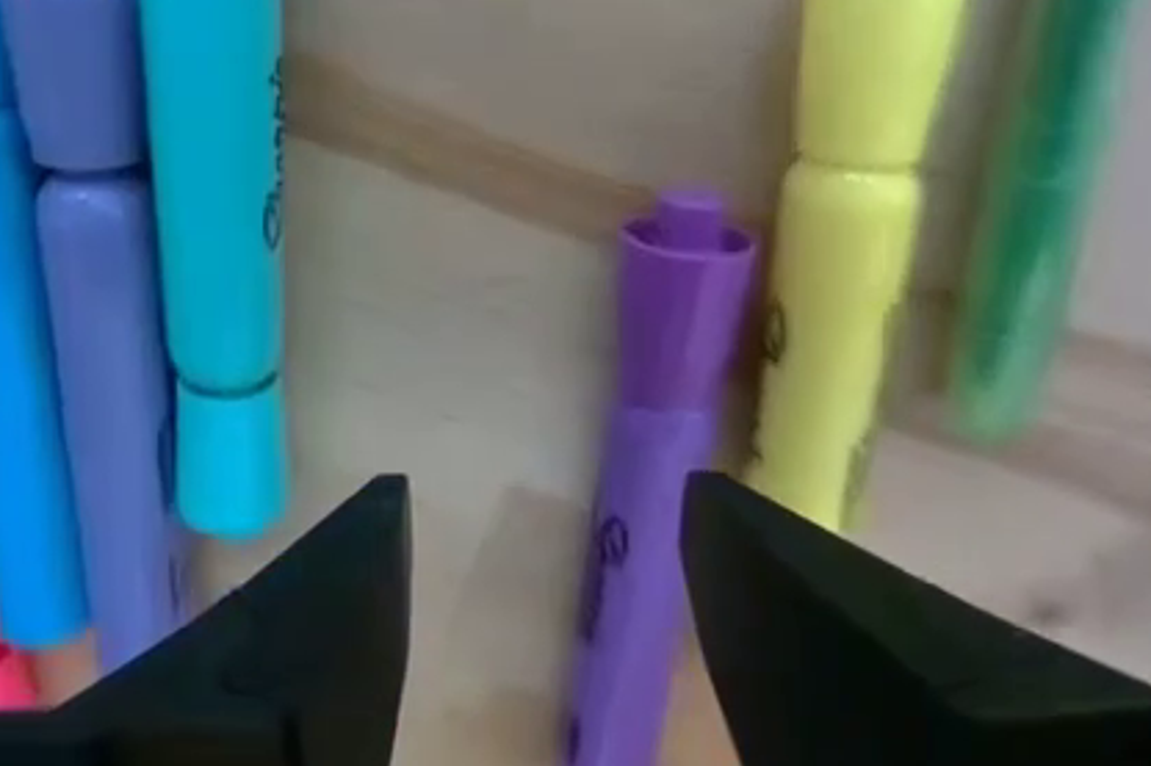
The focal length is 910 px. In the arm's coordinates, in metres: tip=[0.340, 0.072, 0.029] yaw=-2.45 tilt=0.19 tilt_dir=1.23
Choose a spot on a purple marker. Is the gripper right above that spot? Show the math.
Purple marker: at (640, 526)
Where the gripper would land: (584, 391)
Offset right in the image ~ 0.010 m
Offset up in the image ~ -0.016 m
Image right, in the arm's axes = (cos(yaw), sin(yaw)) = (cos(-2.45), sin(-2.45)) = (-0.770, -0.638)
Image up, in the arm's axes = (-sin(yaw), cos(yaw)) = (0.638, -0.770)
Move = offset right * image right + offset up * image up = 0.010 * (-0.770, -0.638) + (-0.016) * (0.638, -0.770) = (-0.018, 0.006) m
Target = tip + move = (0.340, 0.072) + (-0.018, 0.006) = (0.322, 0.078) m
Distance to move = sqrt((-0.018)**2 + 0.006**2) = 0.019 m
Lined up (within 0.02 m)? 0.019 < 0.02, so yes
